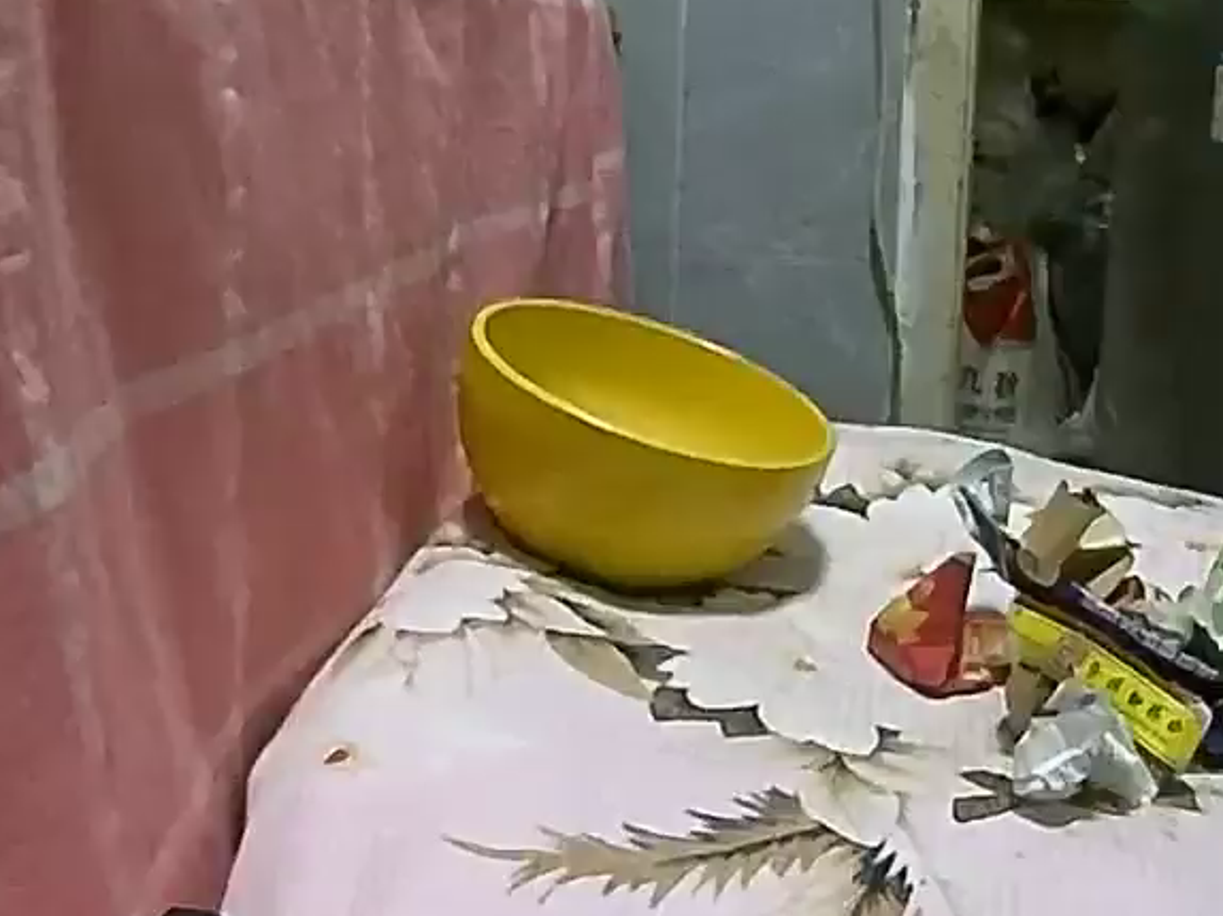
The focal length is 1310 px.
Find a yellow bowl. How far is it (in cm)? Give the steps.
Location: (633, 452)
Endpoints: (458, 382), (793, 516)
Size in pixels = √((793 - 458)² + (516 - 382)²) = 361 px
Actual size ≈ 12.1 cm
Distance from the camera = focal length · actual size / size in pixels = 1310 · 12.1 / 361 = 43.9 cm
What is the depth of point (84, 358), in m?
0.236
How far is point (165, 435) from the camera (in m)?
0.279
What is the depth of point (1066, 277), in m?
1.818
